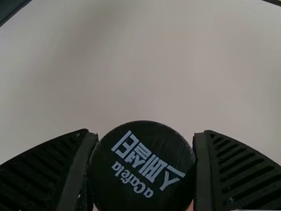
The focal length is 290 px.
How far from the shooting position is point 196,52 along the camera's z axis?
1.335ft

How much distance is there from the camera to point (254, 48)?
1.371 ft

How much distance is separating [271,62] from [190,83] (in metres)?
0.132

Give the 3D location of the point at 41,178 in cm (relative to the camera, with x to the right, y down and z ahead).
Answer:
(-3.1, 2.3, 9.5)

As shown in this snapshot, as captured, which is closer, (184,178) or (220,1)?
(184,178)

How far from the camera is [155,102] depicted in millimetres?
358

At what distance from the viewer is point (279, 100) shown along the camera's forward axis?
0.369m

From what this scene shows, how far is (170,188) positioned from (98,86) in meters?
0.281

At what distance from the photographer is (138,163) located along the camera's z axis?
10.3cm

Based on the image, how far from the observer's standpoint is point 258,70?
1.299 feet

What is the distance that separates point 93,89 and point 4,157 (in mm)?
123

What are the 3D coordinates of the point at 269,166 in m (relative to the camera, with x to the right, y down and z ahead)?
(0.043, 0.020, 0.093)

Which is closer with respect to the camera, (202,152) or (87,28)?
(202,152)

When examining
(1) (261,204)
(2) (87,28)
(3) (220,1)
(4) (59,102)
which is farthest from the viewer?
(3) (220,1)

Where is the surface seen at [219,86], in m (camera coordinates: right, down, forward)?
(0.105, -0.025, 0.376)

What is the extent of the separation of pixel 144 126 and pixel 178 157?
18 mm

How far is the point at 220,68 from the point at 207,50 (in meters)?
0.036

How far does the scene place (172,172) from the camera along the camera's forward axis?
101mm

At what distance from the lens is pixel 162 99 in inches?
14.21

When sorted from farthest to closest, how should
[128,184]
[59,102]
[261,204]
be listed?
[59,102], [128,184], [261,204]

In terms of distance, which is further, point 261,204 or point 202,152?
point 202,152

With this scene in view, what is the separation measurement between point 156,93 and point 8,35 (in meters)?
0.217

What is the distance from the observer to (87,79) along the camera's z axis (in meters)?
0.372
